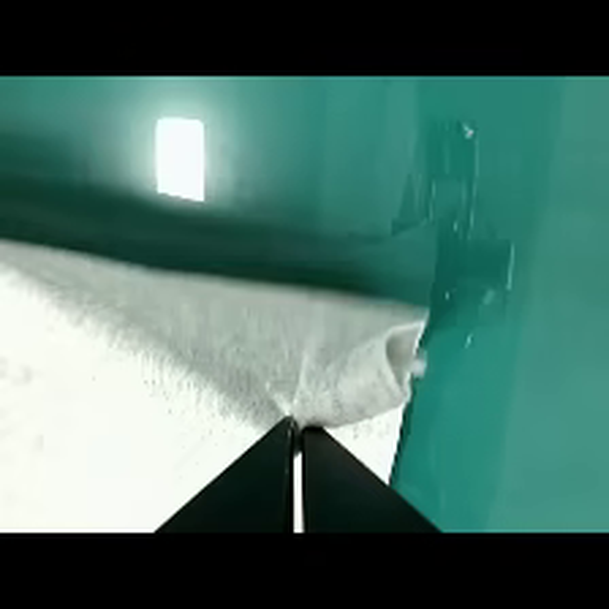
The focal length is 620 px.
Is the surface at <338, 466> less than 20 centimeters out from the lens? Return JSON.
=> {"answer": true}
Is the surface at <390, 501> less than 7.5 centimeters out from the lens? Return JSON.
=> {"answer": false}
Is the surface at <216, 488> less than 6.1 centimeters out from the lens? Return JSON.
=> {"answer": false}
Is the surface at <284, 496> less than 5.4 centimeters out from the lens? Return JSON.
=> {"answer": false}
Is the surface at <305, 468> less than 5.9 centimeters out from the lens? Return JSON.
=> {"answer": false}
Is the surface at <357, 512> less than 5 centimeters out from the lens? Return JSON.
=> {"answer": false}
